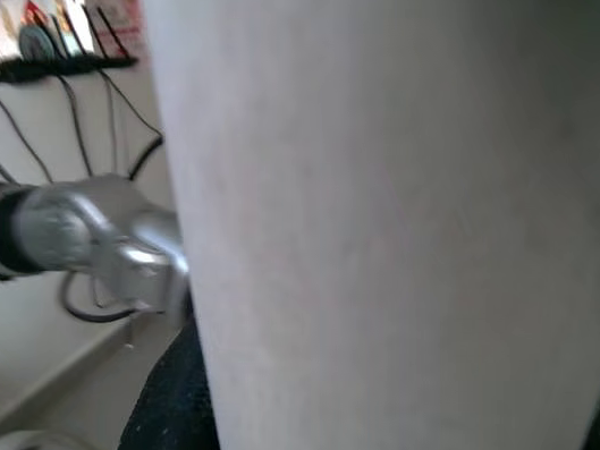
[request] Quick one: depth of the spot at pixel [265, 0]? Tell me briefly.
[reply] Roughly 1.7 in.
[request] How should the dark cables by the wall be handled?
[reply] Gently, without pulling or snagging them.
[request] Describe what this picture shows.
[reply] A blurry, pale greyish-pink surface fills most of the view, with a silver metal fitting, dark cables and a black device with antennas against a light wall on the left.
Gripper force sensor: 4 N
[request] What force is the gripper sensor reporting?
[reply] The gripper sensor is reporting 4 N.
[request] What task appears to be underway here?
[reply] The task isn't clear, because a pale surface close to the camera blocks most of the view.
